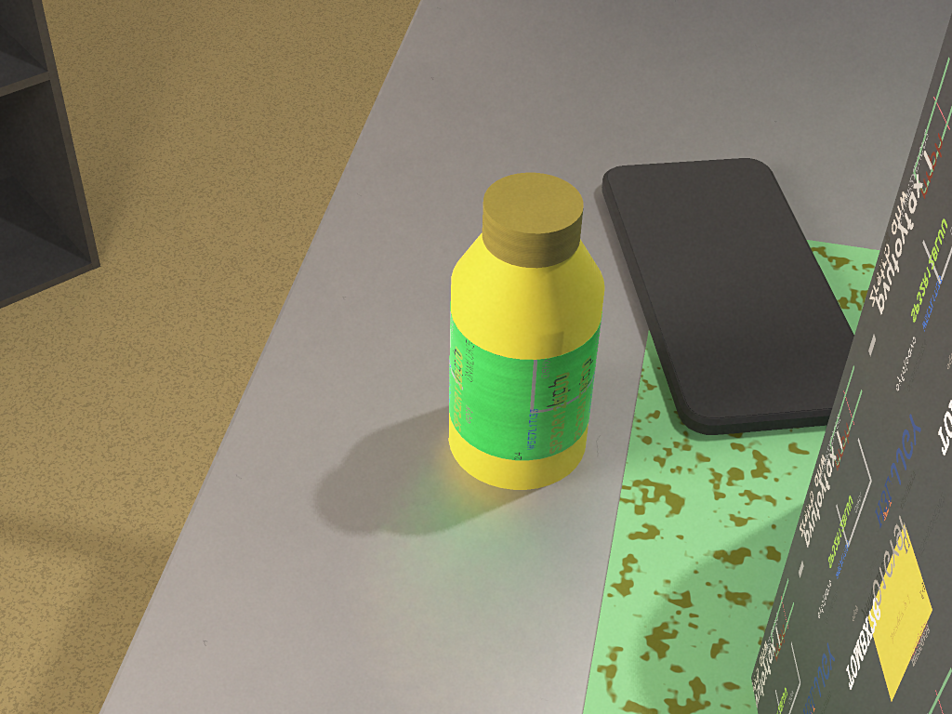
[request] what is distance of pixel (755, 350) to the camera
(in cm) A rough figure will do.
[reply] 49
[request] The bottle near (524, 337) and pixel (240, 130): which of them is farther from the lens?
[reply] pixel (240, 130)
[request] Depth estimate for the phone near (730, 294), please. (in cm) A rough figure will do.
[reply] 51
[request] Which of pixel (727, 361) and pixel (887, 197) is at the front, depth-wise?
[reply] pixel (727, 361)
